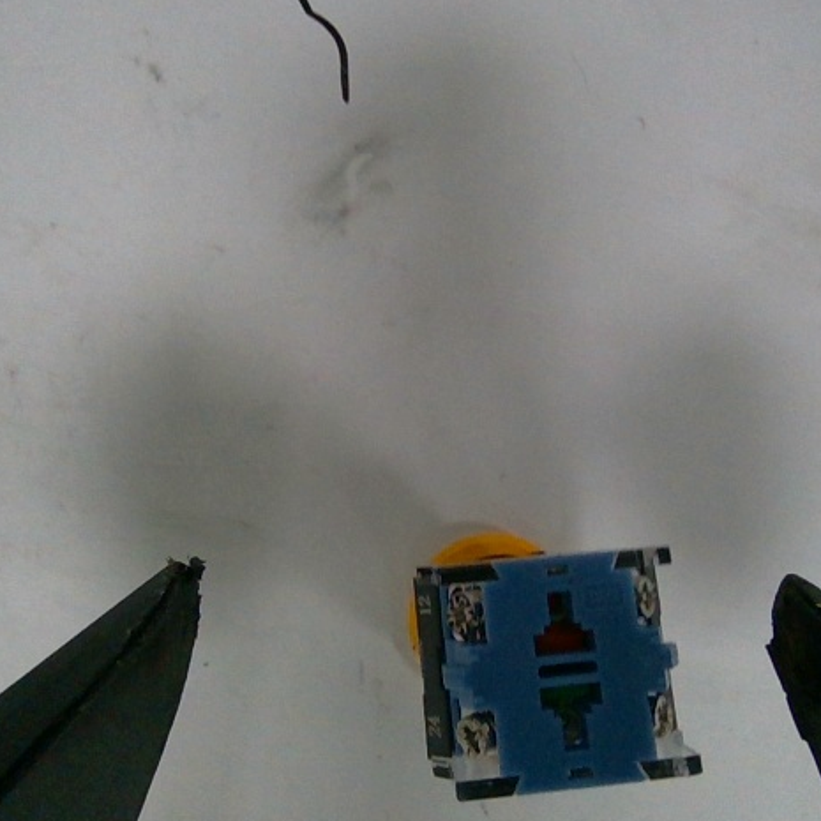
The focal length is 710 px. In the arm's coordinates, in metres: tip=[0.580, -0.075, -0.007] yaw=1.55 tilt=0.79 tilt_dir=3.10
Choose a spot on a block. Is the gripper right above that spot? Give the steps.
Block: pixel (560, 671)
Going straight down, the gripper lands at: (475, 568)
Gap right in the image ≈ 0.010 m
Gap up in the image ≈ -0.013 m
Image right, in the arm's axes = (cos(yaw), sin(yaw)) = (cos(1.55), sin(1.55)) = (0.021, 1.000)
Image up, in the arm's axes = (-sin(yaw), cos(yaw)) = (-1.000, 0.021)
Move = gap right × image right + gap up × image up = 0.010 × (0.021, 1.000) + (-0.013) × (-1.000, 0.021) = (0.013, 0.010) m
New position = tip + move = (0.580, -0.075) + (0.013, 0.010) = (0.593, -0.065) m
Distance to move = √(0.013² + 0.010²) = 0.016 m
Lined up (within 0.02 m)? 0.016 < 0.02, so yes
